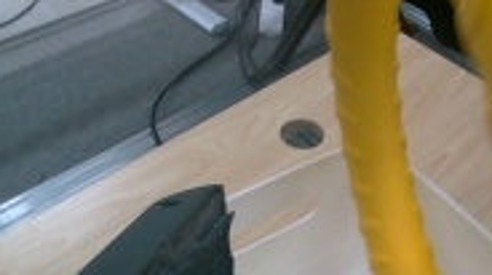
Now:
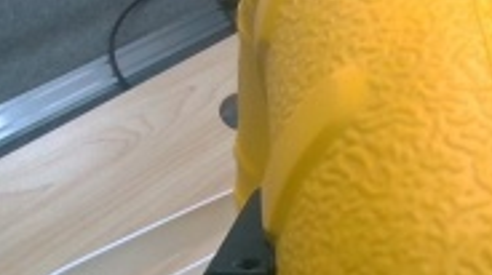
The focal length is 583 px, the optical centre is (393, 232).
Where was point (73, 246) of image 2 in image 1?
hidden
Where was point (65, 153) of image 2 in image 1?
[158, 170]
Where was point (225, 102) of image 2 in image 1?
[284, 128]
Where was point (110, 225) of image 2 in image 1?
hidden
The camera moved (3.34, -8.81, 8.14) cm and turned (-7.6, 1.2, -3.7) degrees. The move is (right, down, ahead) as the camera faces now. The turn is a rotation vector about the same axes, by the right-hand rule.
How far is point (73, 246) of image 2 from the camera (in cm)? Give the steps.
Same point in image 1: hidden, so can't triangulate
Estimated depth ≈ 44.5 cm
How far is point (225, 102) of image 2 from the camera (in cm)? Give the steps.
Same point in image 1: (284, 128)
Lens distortion: small
Without the rotation = (284, 128) rotated by (7.6, -1.2, 3.7) degrees = (277, 38)
Shift in y = 38 − 102 = -64 px
Pixels from centre = 38 − 232 = -194 px
Depth = (focal length × move down − pixels from centre × move ahead) ÷ shift = (583 × (-8.81) − (-194) × 8.14) ÷ (-64) = (-5136.23 − (-1579.16)) ÷ (-64) = -3557.07 ÷ (-64) = 55.6 cm
